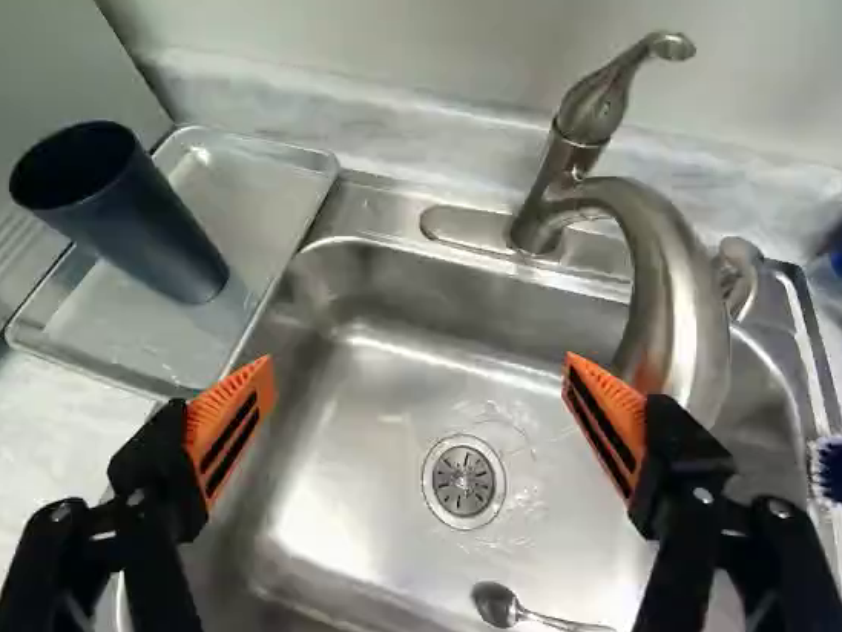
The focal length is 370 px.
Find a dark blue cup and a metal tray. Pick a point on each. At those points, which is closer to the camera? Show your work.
Dark blue cup: pixel (128, 217), depth ≈ 26.5 cm
Metal tray: pixel (261, 189), depth ≈ 46.3 cm
Comparison: 26.5 < 46.3
Closer to the camera: dark blue cup
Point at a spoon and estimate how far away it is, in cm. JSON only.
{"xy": [502, 606], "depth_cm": 42.7}
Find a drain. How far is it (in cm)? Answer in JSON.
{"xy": [463, 482], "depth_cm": 49.8}
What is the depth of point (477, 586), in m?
0.44
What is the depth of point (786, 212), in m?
0.40
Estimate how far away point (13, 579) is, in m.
0.08
